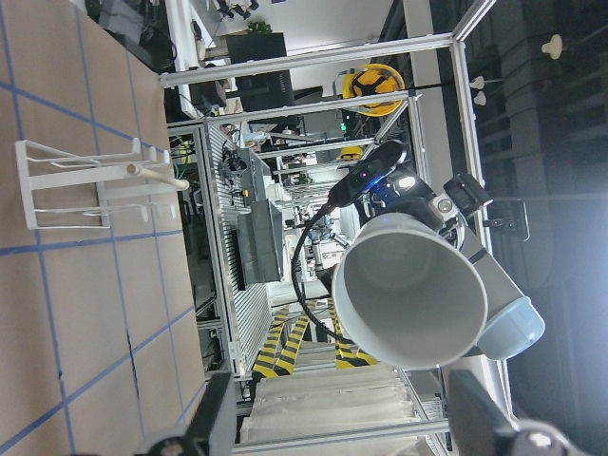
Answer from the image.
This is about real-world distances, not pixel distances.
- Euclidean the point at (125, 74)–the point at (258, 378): 149.3 cm
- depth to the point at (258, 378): 208.5 cm
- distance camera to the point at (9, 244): 59.3 cm
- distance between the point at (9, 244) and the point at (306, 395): 175.5 cm
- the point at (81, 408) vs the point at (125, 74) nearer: The point at (81, 408)
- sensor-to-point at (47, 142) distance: 71.6 cm
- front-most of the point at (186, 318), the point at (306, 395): The point at (186, 318)
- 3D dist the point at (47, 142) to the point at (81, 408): 43.5 cm
